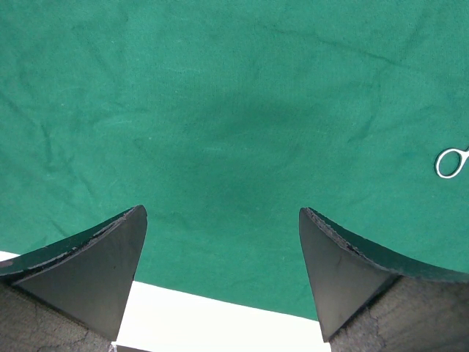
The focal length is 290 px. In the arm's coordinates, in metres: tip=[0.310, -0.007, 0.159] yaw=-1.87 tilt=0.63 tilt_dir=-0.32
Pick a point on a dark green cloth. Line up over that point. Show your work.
Dark green cloth: at (225, 115)
Spot straight below the gripper: (227, 159)
Gap right in the picture ≈ -0.002 m
Gap up in the picture ≈ 0.043 m
Picture right, in the arm's axes = (cos(yaw), sin(yaw)) = (cos(-1.87), sin(-1.87)) = (-0.295, -0.956)
Picture up, in the arm's axes = (-sin(yaw), cos(yaw)) = (0.956, -0.295)
Move = gap right × picture right + gap up × picture up = -0.002 × (-0.295, -0.956) + 0.043 × (0.956, -0.295) = (0.042, -0.011) m
Goal = tip + move = (0.310, -0.007) + (0.042, -0.011) = (0.352, -0.018) m
Distance to move = √(0.042² + (-0.011)²) = 0.043 m
Lined up already (within 0.02 m)? 0.043 ≥ 0.02, so no
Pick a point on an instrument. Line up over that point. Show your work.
Instrument: at (463, 154)
Spot straight below the gripper: (227, 159)
Gap right in the picture ≈ 0.237 m
Gap up in the picture ≈ 0.008 m
Picture right, in the arm's axes = (cos(yaw), sin(yaw)) = (cos(-1.87), sin(-1.87)) = (-0.295, -0.956)
Picture up, in the arm's axes = (-sin(yaw), cos(yaw)) = (0.956, -0.295)
Move = gap right × picture right + gap up × picture up = 0.237 × (-0.295, -0.956) + 0.008 × (0.956, -0.295) = (-0.062, -0.229) m
Goal = tip + move = (0.310, -0.007) + (-0.062, -0.229) = (0.248, -0.236) m
Distance to move = √((-0.062)² + (-0.229)²) = 0.237 m
Lined up already (within 0.02 m)? 0.237 ≥ 0.02, so no
